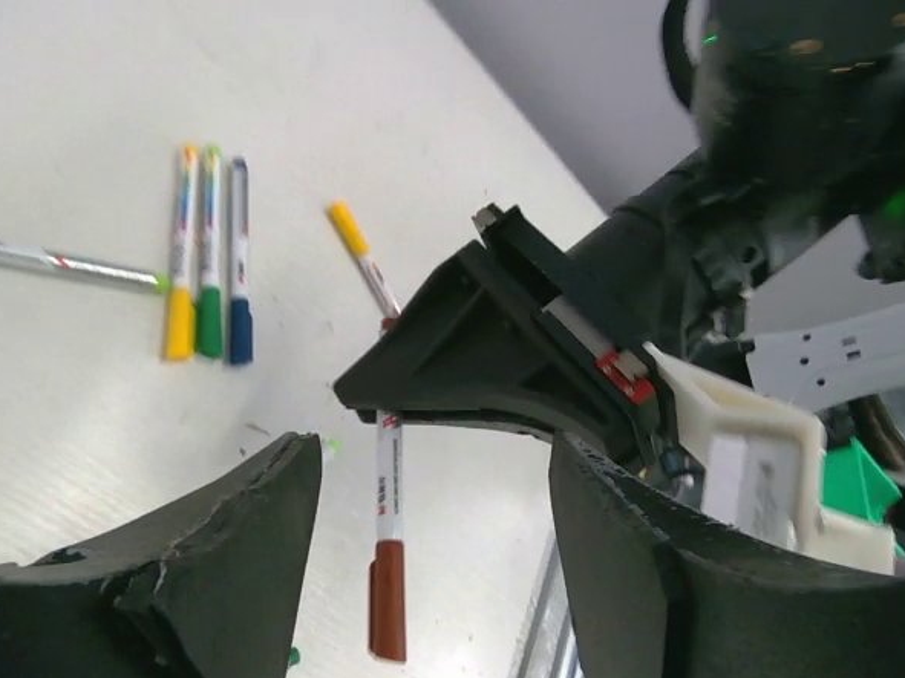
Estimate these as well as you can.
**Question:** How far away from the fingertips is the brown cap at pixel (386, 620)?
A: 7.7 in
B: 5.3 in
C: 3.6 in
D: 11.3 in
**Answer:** C

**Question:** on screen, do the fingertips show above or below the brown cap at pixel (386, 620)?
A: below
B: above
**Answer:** B

